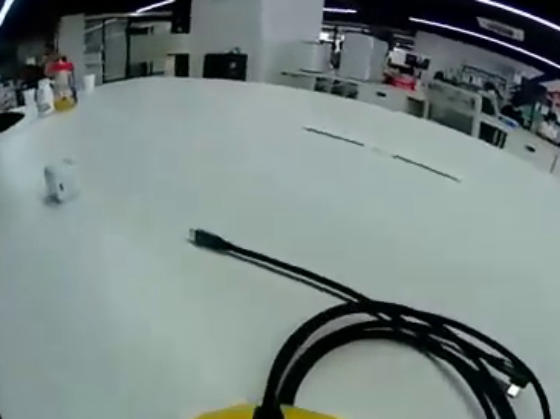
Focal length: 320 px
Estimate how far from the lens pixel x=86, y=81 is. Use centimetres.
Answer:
140.7 cm
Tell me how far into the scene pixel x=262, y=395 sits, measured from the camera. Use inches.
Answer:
5.4 in
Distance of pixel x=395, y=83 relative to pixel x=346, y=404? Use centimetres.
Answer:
317.0 cm
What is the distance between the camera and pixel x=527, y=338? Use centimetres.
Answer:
17.5 cm
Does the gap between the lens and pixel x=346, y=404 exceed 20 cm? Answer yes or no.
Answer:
no
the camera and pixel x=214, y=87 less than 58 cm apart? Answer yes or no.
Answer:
no
